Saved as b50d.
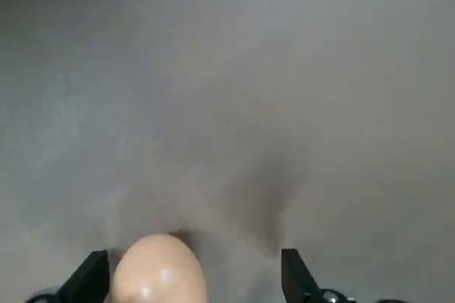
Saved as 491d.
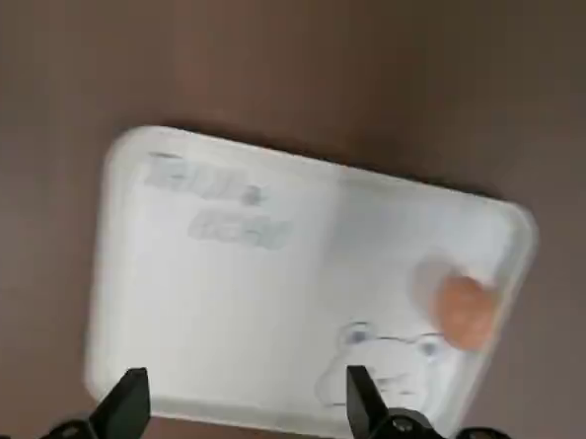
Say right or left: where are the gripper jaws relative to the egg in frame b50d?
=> right
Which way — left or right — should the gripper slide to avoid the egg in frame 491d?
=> left
